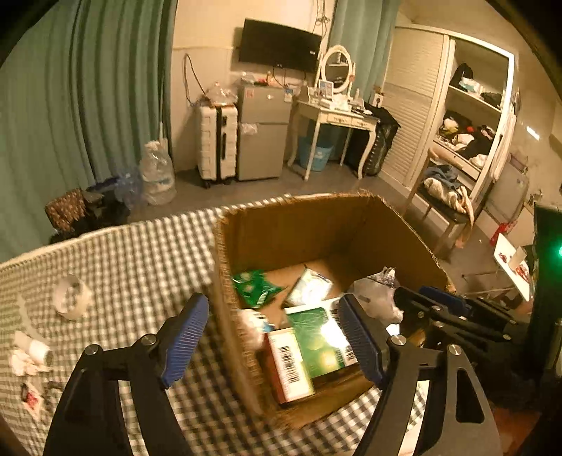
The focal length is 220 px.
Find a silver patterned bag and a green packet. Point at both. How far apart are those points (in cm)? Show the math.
Silver patterned bag: at (378, 296), depth ≈ 19.9 cm
Green packet: at (255, 286), depth ≈ 30.4 cm
Offset across the image ≈ 13.4 cm
Depth offset = 30.4 − 19.9 = 10.5 cm
Straight-line distance = √(offset across the image² + depth offset²) = √(13.4² + 10.5²) = 17.0 cm
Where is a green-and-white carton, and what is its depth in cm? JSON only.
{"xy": [320, 337], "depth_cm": 21.6}
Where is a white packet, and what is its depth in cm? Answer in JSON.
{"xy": [309, 286], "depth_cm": 32.2}
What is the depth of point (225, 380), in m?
0.237
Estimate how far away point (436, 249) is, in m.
1.095
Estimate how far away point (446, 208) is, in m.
1.007
